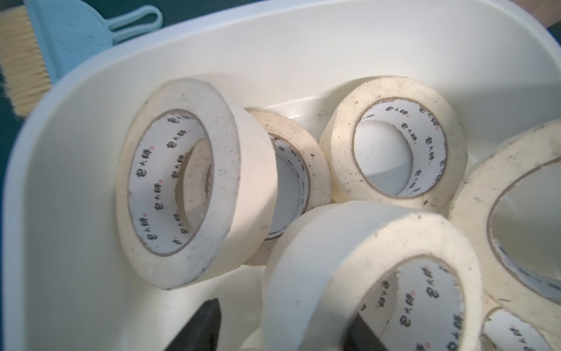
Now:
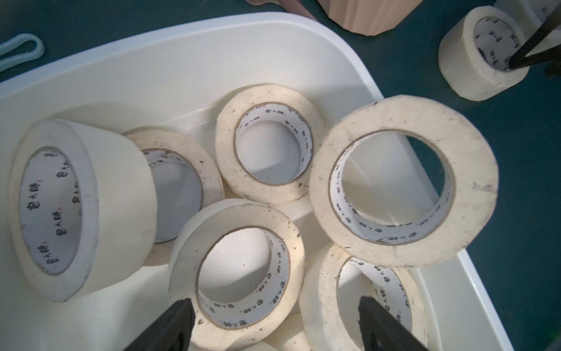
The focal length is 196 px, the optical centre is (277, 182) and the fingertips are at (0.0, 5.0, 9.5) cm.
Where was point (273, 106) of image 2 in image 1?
[401, 103]
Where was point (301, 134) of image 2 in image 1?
[422, 142]
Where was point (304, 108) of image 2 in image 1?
[440, 109]
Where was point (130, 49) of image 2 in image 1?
[279, 11]
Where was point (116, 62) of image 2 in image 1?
[255, 25]
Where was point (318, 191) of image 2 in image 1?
[468, 216]
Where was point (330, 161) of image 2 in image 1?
[504, 179]
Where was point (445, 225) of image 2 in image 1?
out of view
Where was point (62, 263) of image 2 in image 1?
[163, 242]
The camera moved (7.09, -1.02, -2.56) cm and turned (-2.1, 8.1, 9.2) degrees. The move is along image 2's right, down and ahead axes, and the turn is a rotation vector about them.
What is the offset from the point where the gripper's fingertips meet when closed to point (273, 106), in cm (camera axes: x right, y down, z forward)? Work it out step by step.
Same point in image 1: (401, 103)
Lens distortion: small
Without the rotation = (401, 103) rotated by (2.1, -8.1, -9.2) degrees = (353, 85)
Parallax in x = 353 − 273 = 80 px
Pixels from centre = 353 − 277 = 76 px
Depth = (focal length × move right − pixels from centre × move ahead) ÷ parallax = (196 × 7.09 − 76 × (-2.56)) ÷ 80 = (1389.64 − (-194.56)) ÷ 80 = 1584.2 ÷ 80 = 19.8 cm
Right of the camera ≈ -0.5 cm
Down from the camera ≈ -7.2 cm
Offset = (right, down, depth) − fingertips = (-0.5, -7.2, 19.8) − (0.0, 5.0, 9.5) = (-0.5, -12.2, 10.3) cm
Between the fingers? no
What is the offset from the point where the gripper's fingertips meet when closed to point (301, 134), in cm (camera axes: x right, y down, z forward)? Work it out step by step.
Same point in image 1: (422, 142)
Lens distortion: small
Without the rotation = (422, 142) rotated by (2.1, -8.1, -9.2) degrees = (376, 119)
Parallax in x = 376 − 301 = 75 px
Pixels from centre = 376 − 277 = 99 px
Depth = (focal length × move right − pixels from centre × move ahead) ÷ parallax = (196 × 7.09 − 99 × (-2.56)) ÷ 75 = (1389.64 − (-253.44)) ÷ 75 = 1643.08 ÷ 75 = 21.9 cm
Right of the camera ≈ 2.6 cm
Down from the camera ≈ -5.0 cm
Offset = (right, down, depth) − fingertips = (2.6, -5.0, 21.9) − (0.0, 5.0, 9.5) = (2.6, -10.0, 12.4) cm
Between the fingers? no
